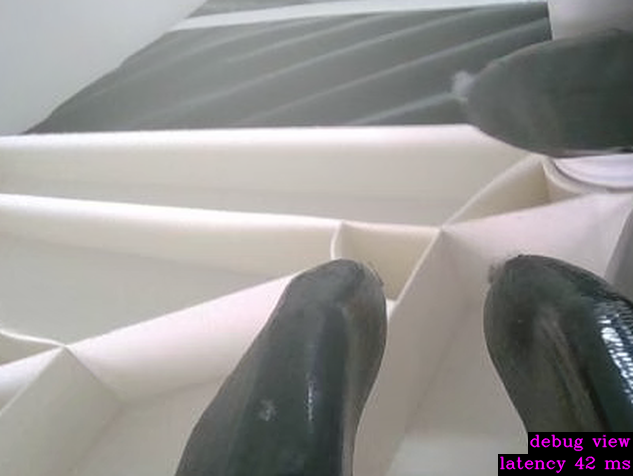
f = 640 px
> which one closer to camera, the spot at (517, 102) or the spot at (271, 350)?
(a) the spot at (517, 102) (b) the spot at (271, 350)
b
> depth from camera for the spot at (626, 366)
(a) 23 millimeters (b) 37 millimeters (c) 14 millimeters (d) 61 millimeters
d
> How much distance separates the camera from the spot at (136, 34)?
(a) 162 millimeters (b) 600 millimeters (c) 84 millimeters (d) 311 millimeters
b
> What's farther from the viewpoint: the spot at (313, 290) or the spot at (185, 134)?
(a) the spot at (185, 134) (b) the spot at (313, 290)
a
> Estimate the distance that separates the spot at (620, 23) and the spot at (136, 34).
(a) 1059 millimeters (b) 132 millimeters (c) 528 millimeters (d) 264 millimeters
c
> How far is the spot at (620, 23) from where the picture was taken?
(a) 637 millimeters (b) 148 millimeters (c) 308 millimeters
b
